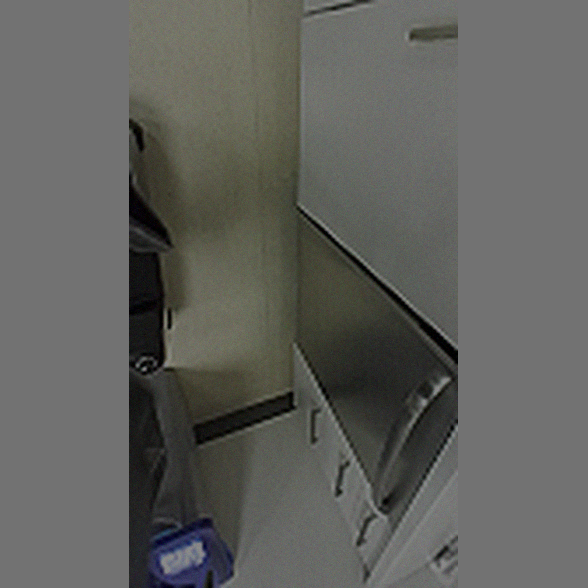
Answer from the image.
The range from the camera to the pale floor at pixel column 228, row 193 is 1019 millimeters.
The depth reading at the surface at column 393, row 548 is 825 millimeters.
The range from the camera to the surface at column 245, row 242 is 1145 millimeters.
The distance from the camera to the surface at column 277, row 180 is 1055 millimeters.
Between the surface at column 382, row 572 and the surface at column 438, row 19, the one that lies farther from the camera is the surface at column 382, row 572.
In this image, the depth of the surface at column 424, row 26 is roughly 467 millimeters.
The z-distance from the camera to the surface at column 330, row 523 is 1179 millimeters.
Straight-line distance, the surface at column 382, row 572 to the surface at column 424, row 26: 1278 millimeters.
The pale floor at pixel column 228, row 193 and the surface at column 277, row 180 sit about 170 millimeters from each other.
